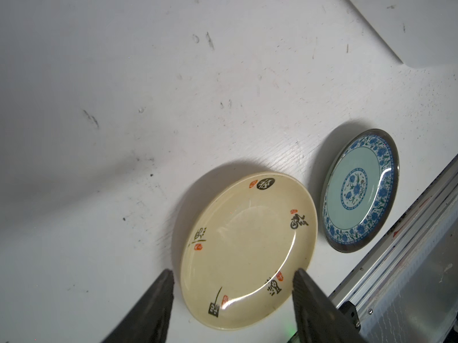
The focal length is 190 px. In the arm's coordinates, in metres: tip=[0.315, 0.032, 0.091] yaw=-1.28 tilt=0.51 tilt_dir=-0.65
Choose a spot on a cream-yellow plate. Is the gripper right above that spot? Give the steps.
Cream-yellow plate: at (252, 239)
Spot straight below the gripper: (196, 222)
Error right in the image ~ 0.061 m
Error up in the image ~ -0.037 m
Image right, in the arm's axes = (cos(yaw), sin(yaw)) = (cos(-1.28), sin(-1.28)) = (0.287, -0.958)
Image up, in the arm's axes = (-sin(yaw), cos(yaw)) = (0.958, 0.287)
Move = error right * image right + error up * image up = 0.061 * (0.287, -0.958) + (-0.037) * (0.958, 0.287) = (-0.018, -0.069) m
Target = tip + move = (0.315, 0.032) + (-0.018, -0.069) = (0.297, -0.037) m
Length of the move = sqrt((-0.018)**2 + (-0.069)**2) = 0.071 m
Lined up (within 0.02 m)? 0.071 >= 0.02, so no
